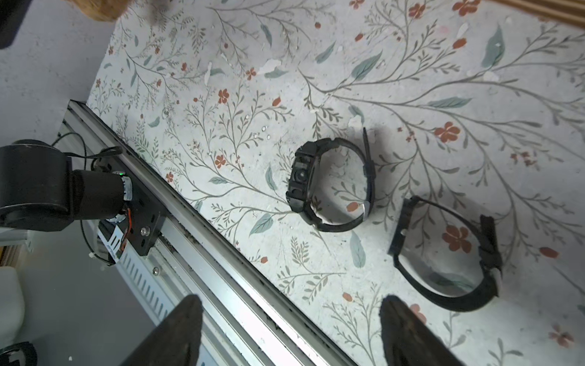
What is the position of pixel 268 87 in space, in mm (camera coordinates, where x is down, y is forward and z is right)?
(-100, 273, -26)

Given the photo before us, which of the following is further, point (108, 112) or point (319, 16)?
point (108, 112)

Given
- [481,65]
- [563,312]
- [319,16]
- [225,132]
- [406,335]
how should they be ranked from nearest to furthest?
1. [406,335]
2. [563,312]
3. [481,65]
4. [319,16]
5. [225,132]

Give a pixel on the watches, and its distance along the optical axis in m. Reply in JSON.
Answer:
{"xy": [300, 181], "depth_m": 0.189}

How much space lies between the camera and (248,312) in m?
0.26

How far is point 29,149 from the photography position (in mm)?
264

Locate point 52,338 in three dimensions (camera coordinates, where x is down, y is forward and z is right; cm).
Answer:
(24.9, 44.3, -41.4)

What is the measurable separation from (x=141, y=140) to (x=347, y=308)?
359mm

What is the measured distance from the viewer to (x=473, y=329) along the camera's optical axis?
6.81 inches

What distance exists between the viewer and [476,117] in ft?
0.59

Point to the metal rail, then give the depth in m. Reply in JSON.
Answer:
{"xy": [231, 259], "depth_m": 0.276}

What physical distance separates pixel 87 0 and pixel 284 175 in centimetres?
33.4

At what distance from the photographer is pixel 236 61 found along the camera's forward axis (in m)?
0.30

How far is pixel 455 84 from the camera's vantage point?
18.8 cm

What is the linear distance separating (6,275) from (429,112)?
79.8 cm

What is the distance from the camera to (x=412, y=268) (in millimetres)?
193

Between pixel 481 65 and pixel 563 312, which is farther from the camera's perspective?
pixel 481 65

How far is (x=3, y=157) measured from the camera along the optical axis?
0.25 metres
